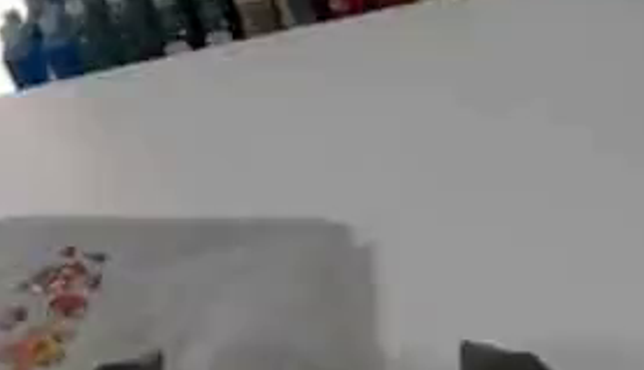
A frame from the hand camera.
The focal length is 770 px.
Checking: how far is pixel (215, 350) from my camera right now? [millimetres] I'd say 281 millimetres.
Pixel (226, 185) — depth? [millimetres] 373 millimetres, roughly.
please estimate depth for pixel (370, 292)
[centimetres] I'd estimate 29.2 centimetres.
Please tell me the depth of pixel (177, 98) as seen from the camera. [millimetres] The camera is 461 millimetres from pixel (177, 98).
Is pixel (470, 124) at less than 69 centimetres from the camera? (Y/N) Y
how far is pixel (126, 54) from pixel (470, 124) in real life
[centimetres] About 106.7 centimetres, straight-line.
